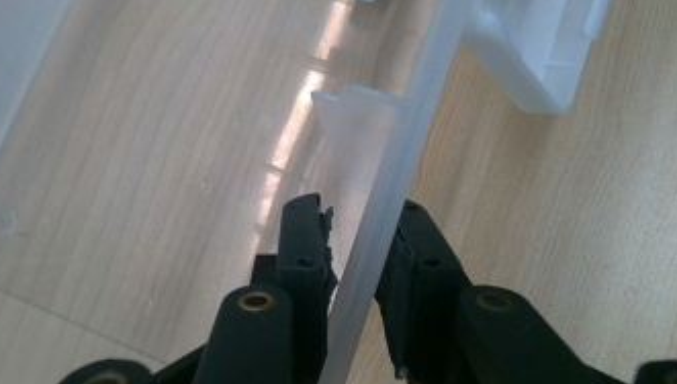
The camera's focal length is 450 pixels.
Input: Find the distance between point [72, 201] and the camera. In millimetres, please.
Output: It's 185 millimetres away.
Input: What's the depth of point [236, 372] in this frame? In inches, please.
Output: Estimated at 2.2 inches.
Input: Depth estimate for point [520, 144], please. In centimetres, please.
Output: Roughly 18.2 centimetres.
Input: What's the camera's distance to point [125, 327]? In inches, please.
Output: 6.8 inches, roughly.
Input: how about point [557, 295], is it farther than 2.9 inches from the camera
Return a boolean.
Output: true
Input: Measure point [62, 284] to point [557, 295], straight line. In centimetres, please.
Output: Roughly 19.9 centimetres in a straight line.
